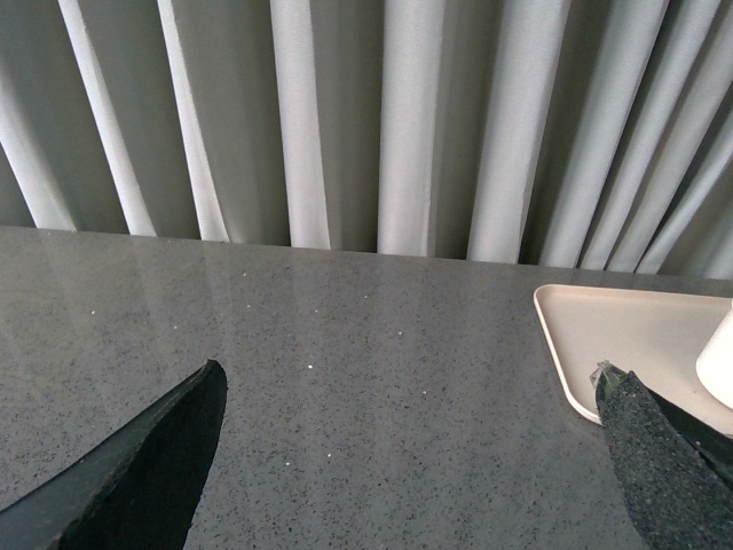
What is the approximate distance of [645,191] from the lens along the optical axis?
565mm

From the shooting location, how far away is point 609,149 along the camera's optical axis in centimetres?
53.4

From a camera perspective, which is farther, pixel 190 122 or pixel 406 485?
pixel 190 122

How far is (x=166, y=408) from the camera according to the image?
0.263 ft

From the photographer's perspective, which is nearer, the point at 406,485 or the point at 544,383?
the point at 406,485

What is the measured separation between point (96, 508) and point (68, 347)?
0.51m

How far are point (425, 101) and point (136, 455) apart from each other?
53.0 centimetres

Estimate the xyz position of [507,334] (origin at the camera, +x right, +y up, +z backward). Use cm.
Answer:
(16.0, -5.8, -51.2)

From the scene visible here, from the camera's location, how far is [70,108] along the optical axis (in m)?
0.63

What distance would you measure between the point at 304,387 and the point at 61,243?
49.8 cm

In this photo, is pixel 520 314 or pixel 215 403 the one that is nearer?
pixel 215 403

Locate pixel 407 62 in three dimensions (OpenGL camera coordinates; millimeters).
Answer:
(47, 246, -511)

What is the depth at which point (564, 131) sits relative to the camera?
0.57 m

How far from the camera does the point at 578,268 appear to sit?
0.65 m

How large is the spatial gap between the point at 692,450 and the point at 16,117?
0.79 metres

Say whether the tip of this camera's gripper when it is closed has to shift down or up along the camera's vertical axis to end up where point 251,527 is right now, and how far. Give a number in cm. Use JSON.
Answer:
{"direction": "down", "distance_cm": 15.1}

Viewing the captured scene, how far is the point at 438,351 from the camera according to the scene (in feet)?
1.58

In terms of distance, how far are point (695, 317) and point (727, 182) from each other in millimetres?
174

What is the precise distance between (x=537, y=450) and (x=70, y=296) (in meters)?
0.56

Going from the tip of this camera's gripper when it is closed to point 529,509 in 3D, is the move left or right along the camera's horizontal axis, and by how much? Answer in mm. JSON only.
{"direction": "right", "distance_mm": 112}

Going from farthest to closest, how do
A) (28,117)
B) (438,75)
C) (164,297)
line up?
(28,117) → (164,297) → (438,75)

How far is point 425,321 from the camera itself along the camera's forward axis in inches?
20.84

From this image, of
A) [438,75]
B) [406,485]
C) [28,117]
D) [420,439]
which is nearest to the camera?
[406,485]

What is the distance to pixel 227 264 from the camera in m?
0.64

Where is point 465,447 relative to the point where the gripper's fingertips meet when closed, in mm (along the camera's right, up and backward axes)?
(74, -116, -277)

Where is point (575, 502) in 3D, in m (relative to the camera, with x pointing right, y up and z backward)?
(0.157, -0.165, -0.340)

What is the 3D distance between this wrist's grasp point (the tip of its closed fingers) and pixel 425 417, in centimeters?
32.2
